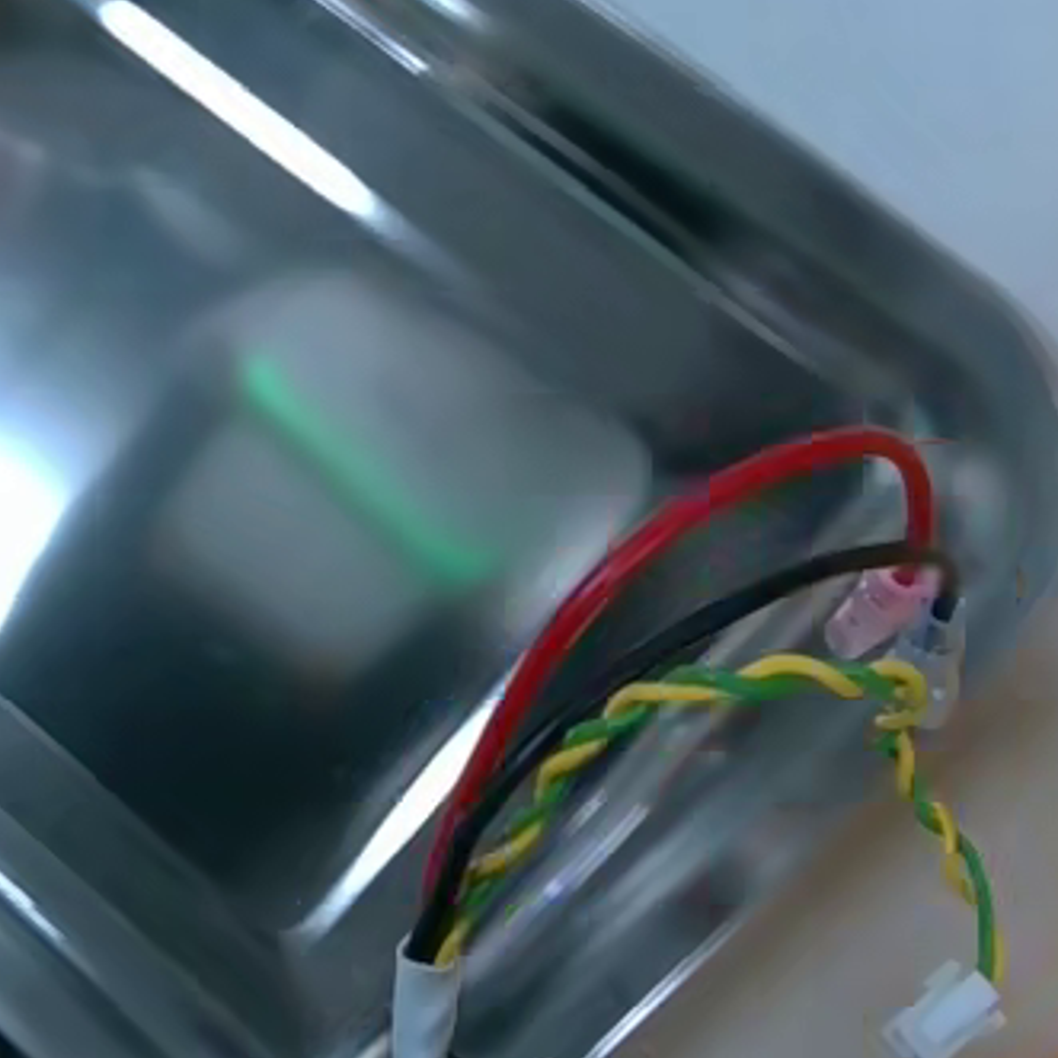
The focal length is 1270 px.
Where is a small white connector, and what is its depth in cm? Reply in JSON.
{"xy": [950, 1011], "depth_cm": 24.0}
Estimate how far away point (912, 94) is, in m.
0.208
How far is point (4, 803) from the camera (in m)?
0.309
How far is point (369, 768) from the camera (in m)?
0.272
